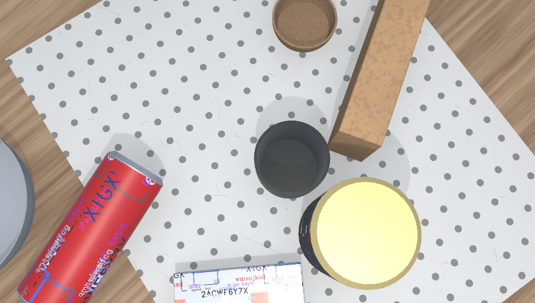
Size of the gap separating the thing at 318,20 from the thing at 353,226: 13 centimeters
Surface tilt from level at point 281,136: 86 deg
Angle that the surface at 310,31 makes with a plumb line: 90 deg
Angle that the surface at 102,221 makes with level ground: 18 deg
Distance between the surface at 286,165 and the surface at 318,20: 14 centimeters
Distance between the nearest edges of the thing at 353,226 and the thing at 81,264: 12 centimeters
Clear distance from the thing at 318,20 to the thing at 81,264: 16 centimeters
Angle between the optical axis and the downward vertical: 10 deg
